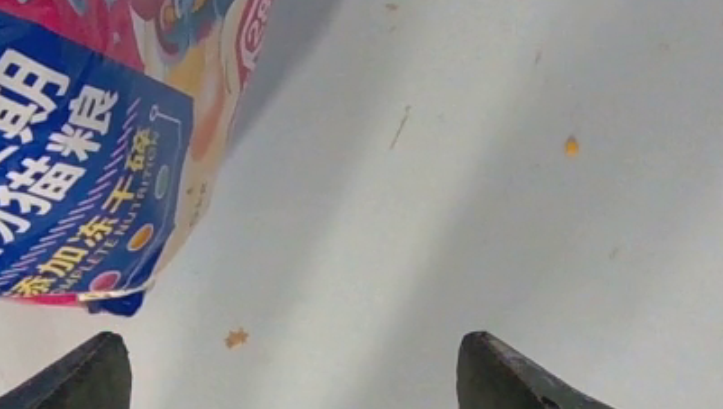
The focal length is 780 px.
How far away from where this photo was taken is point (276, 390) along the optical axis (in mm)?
425

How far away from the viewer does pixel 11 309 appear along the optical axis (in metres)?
0.402

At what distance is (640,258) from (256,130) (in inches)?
8.88

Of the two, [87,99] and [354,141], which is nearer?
[87,99]

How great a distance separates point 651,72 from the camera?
17.37 inches

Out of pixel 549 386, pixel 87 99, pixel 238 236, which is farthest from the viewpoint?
pixel 238 236

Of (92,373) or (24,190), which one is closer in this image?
(92,373)

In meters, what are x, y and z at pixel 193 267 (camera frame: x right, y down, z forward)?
(-0.091, 0.034, 0.414)

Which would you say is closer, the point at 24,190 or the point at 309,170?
the point at 24,190

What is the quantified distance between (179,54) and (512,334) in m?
0.280

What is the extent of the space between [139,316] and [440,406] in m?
0.176

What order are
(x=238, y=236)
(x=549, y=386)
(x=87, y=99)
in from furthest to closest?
(x=238, y=236) → (x=87, y=99) → (x=549, y=386)

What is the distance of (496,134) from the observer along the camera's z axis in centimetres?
43.2

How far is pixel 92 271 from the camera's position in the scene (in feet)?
0.801

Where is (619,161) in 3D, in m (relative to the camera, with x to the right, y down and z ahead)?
(0.140, -0.023, 0.442)

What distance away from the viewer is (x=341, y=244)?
42.4 cm

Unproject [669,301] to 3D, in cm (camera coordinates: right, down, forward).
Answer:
(17.3, 5.6, 45.3)

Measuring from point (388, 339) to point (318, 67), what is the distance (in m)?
0.153

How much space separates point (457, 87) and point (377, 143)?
5.2 cm

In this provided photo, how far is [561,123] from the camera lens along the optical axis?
1.431 ft

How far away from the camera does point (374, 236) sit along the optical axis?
0.427 m

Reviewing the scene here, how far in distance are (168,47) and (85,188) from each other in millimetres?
46

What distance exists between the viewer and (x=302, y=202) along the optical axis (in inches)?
16.54
